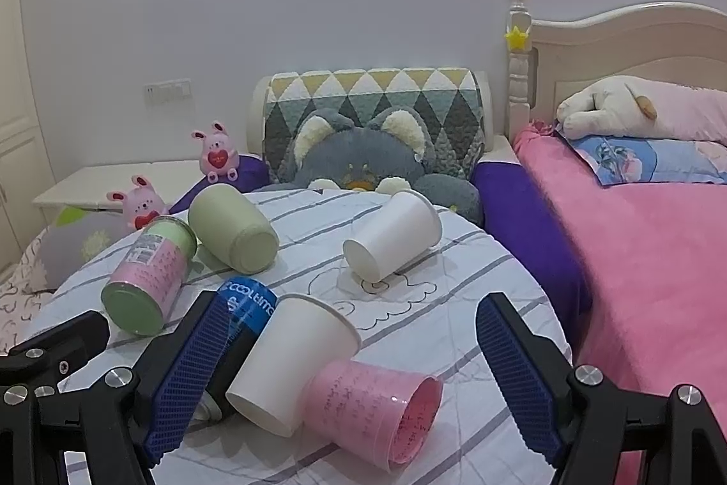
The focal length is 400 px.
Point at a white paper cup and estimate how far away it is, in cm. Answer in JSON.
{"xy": [405, 226], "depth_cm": 38.6}
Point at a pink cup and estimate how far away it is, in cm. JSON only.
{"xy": [377, 411], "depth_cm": 19.6}
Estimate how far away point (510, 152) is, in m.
1.096
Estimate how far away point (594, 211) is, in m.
0.745
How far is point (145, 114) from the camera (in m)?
1.460
